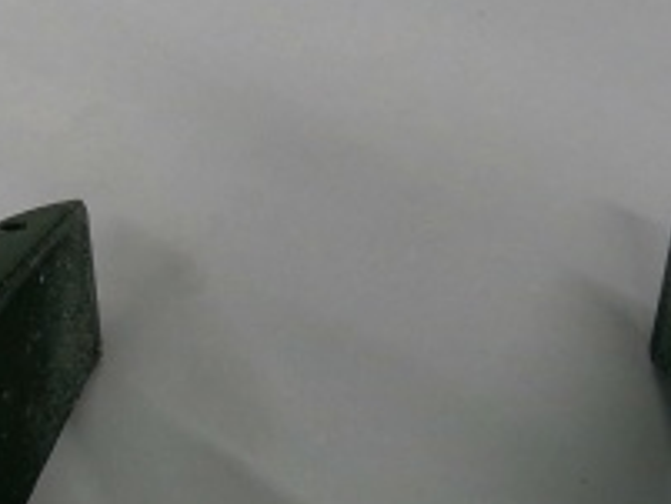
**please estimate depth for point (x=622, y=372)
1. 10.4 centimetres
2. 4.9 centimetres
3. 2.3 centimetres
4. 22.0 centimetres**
1

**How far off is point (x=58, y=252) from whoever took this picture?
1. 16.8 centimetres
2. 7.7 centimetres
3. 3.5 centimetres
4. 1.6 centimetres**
2

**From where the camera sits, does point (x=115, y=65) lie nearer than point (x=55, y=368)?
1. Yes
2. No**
2

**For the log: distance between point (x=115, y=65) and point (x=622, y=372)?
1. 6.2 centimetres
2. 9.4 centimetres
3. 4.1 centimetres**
2

